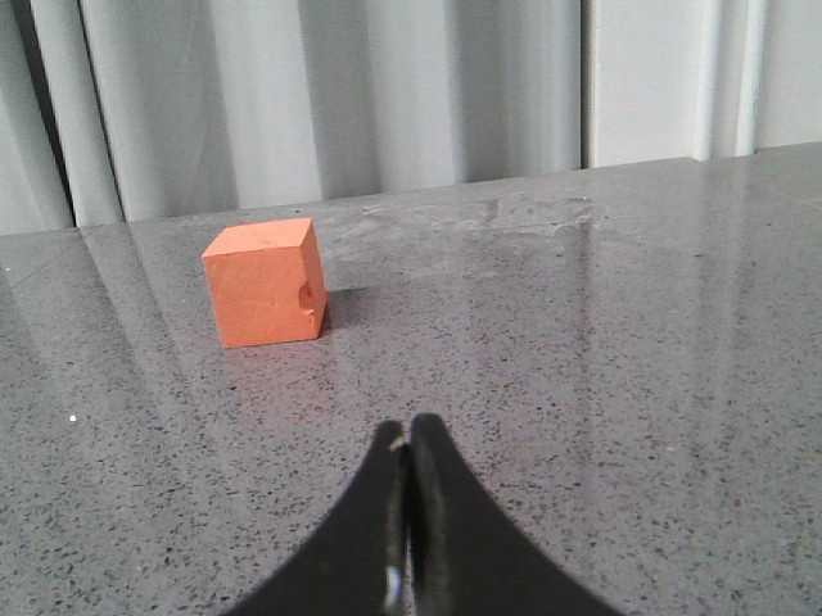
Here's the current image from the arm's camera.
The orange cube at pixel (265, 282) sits 14.9 inches from the camera.
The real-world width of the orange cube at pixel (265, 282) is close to 2.9 inches.
